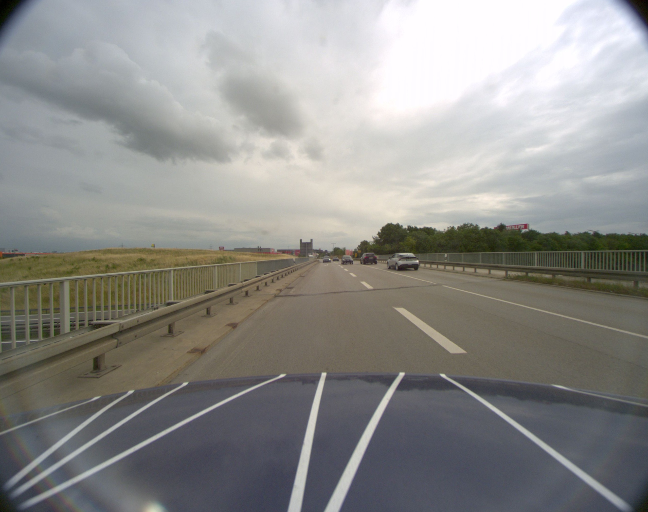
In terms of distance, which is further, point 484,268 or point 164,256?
point 164,256

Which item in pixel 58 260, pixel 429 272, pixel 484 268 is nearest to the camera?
pixel 484 268

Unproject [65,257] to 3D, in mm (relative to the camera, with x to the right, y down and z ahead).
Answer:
(-73752, 397, 66072)

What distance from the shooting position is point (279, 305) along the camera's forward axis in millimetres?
7693

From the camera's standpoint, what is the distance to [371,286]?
11420mm

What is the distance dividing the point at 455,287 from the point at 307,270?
15.4 metres

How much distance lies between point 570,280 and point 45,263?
95071mm

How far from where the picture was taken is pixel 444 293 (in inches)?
355

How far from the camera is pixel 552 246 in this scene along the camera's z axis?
71.4 m

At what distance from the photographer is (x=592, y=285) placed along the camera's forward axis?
854 centimetres

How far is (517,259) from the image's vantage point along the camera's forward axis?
1519 centimetres

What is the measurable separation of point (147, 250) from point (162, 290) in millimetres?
88981

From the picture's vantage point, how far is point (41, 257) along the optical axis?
63171mm

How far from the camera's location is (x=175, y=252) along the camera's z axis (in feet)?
244

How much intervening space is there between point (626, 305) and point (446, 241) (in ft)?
216

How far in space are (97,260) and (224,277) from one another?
76.7m

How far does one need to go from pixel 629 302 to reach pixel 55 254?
107m

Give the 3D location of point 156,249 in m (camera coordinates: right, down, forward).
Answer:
(-57.50, -2.15, 79.56)

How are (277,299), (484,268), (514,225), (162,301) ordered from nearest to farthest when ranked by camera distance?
(162,301), (277,299), (484,268), (514,225)

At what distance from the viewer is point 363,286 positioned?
1156cm

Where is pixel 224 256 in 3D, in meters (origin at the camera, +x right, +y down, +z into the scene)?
(-29.24, 0.23, 67.71)

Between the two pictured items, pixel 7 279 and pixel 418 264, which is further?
pixel 7 279
